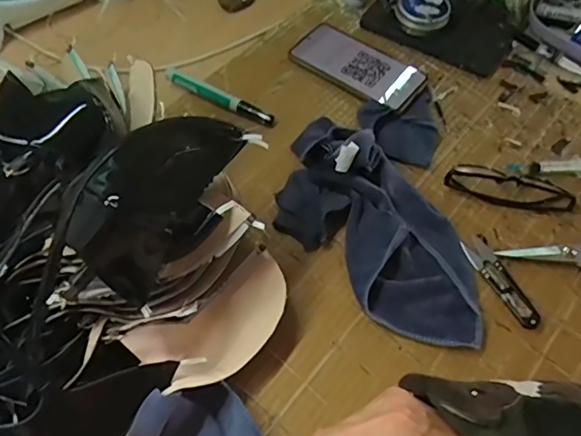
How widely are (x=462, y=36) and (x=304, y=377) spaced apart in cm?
45.4

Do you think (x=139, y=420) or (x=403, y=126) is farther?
(x=403, y=126)

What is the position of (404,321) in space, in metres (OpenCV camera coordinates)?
(0.104, 0.094, 0.472)

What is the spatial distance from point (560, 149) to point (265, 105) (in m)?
0.350

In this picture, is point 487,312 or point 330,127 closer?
point 487,312

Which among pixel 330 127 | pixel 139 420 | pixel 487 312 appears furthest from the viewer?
pixel 330 127

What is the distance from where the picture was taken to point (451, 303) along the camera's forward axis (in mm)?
481

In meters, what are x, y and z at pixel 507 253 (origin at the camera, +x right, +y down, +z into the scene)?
(0.216, 0.035, 0.514)

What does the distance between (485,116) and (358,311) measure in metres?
0.296

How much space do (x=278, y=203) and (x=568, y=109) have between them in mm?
385

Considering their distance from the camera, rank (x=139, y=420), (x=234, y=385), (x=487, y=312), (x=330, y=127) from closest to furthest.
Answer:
(x=139, y=420)
(x=234, y=385)
(x=487, y=312)
(x=330, y=127)

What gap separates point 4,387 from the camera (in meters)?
0.376

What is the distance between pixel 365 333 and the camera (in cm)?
46.9

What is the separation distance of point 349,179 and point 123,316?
0.830 ft

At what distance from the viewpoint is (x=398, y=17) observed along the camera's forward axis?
2.183ft

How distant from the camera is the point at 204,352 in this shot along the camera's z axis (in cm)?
43.7

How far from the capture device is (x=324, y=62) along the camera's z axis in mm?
631

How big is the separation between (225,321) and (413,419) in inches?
7.99

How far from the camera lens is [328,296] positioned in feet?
1.600

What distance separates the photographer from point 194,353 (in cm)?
43.6

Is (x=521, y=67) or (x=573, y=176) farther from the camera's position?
(x=521, y=67)

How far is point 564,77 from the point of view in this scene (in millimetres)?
664

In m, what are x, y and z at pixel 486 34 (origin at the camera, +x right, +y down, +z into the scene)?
(0.251, -0.235, 0.661)
